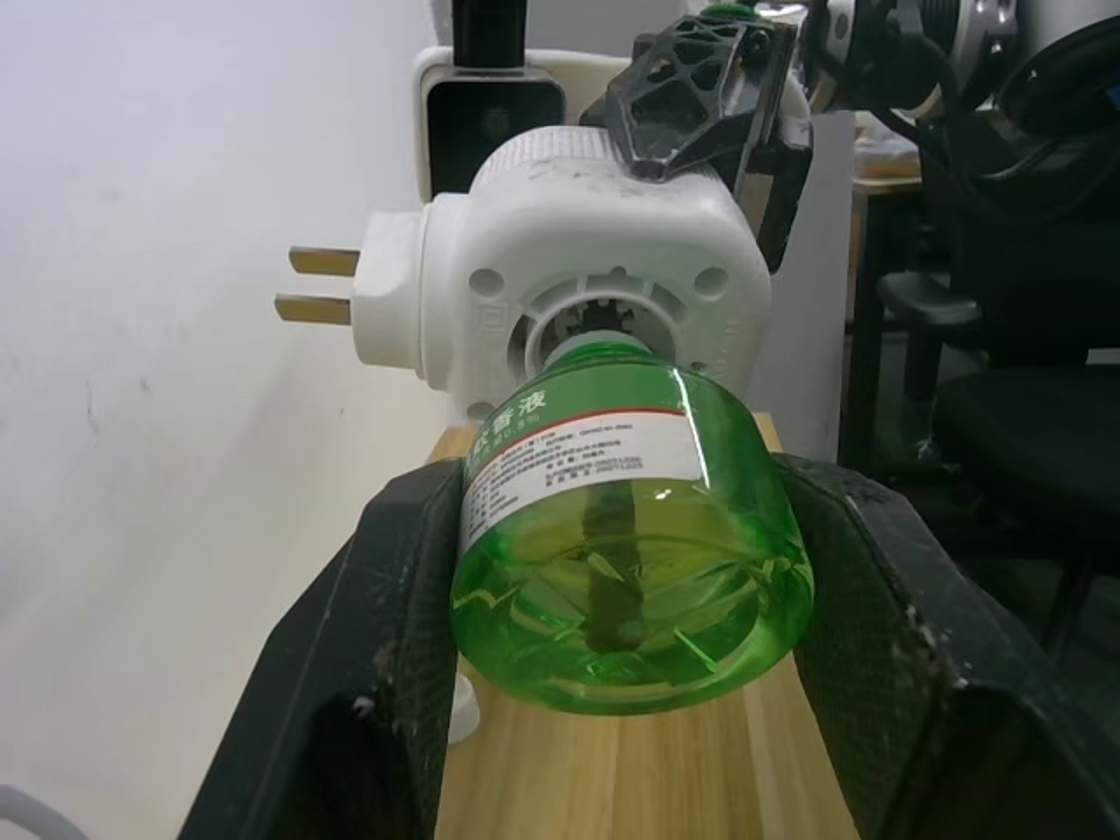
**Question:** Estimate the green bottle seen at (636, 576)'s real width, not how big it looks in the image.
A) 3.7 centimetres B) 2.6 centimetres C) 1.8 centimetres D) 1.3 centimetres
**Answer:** A) 3.7 centimetres

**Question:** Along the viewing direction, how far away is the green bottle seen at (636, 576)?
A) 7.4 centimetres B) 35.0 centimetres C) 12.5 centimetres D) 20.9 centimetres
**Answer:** A) 7.4 centimetres

